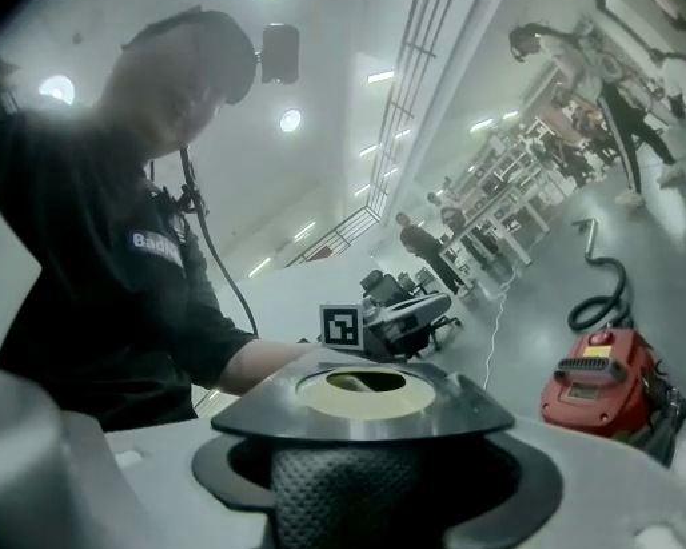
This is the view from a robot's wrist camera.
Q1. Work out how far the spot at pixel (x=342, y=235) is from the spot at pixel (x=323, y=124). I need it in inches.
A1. Approximately 134.4 in.

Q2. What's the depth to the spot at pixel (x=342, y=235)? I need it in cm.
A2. Roughly 687.5 cm.

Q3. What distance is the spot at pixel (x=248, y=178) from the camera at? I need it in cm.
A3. Roughly 531.2 cm from the viewpoint.

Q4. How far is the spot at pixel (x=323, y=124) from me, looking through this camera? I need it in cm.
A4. 517.0 cm or so.

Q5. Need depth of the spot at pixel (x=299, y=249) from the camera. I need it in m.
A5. Around 8.893 m.

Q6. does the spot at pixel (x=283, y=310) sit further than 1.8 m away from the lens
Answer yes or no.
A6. yes

